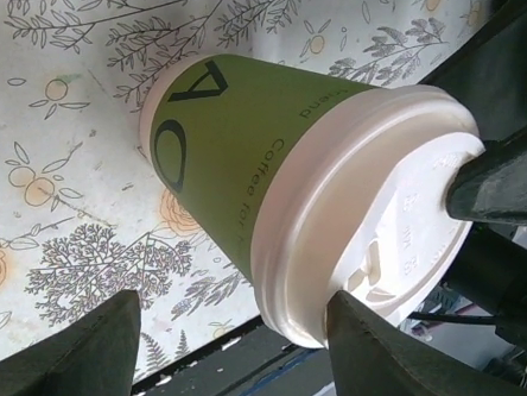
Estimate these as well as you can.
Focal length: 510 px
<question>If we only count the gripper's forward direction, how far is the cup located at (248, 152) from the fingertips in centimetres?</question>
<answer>3.4 cm.</answer>
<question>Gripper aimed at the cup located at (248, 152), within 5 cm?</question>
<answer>Yes.</answer>
